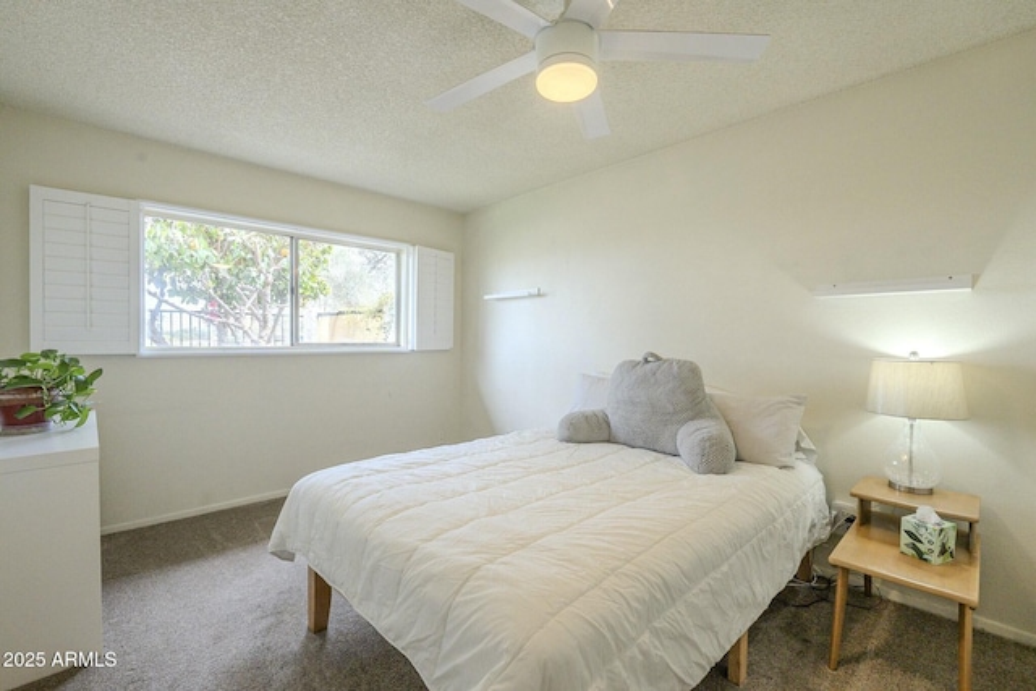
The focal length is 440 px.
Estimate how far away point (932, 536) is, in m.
1.612
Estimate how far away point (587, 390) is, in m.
2.797
